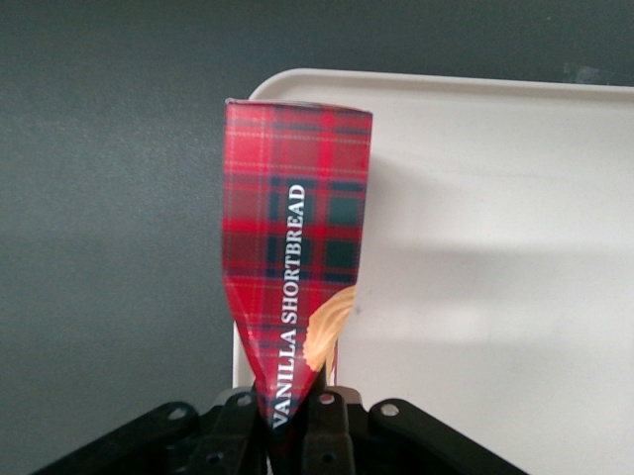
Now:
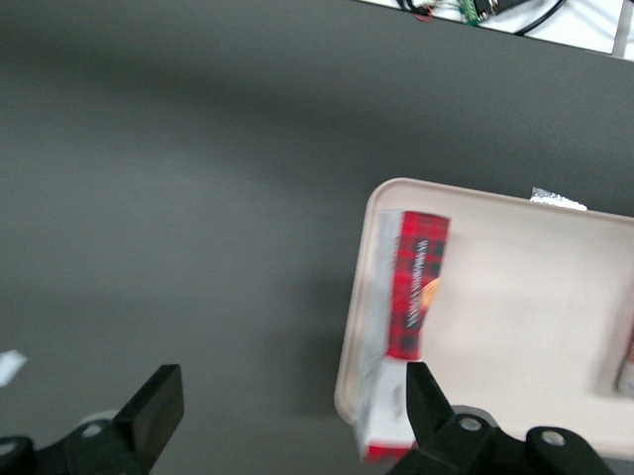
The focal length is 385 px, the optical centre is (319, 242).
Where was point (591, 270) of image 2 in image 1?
out of view
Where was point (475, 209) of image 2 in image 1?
[455, 117]
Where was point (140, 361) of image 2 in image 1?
out of view
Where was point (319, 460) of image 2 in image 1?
out of view
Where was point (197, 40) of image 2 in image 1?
out of view
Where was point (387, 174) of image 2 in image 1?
[275, 70]
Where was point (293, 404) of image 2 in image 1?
out of view
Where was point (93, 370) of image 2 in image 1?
out of view
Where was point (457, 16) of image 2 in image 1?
out of view
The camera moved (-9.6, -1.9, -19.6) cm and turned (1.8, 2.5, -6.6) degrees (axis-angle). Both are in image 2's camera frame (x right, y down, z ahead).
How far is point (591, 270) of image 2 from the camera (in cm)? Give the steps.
Same point in image 1: out of view, so can't triangulate
Depth by eye ≈ 43.1 cm
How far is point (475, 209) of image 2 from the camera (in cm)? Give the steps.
Same point in image 1: (455, 117)
Lens distortion: small
With the camera's turn undone = (455, 117) rotated by (-1.8, -2.5, 6.6) degrees = (448, 147)
Shift in y = 147 − 209 = -62 px
Pixels from centre = 147 − 242 = -95 px
Depth = (focal length × move down − pixels from centre × move ahead) ÷ shift = (385 × (-1.9) − (-95) × (-19.6)) ÷ (-62) = (-731.5 − 1862) ÷ (-62) = -2593.5 ÷ (-62) = 41.8 cm
